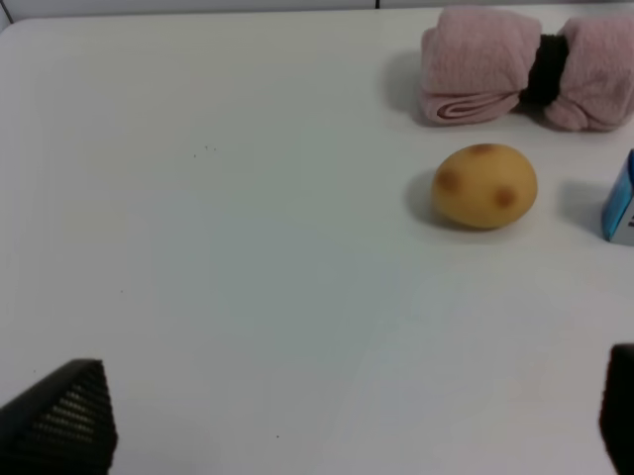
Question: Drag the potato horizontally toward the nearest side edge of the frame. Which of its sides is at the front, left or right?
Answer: Right

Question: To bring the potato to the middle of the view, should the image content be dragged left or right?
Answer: Left

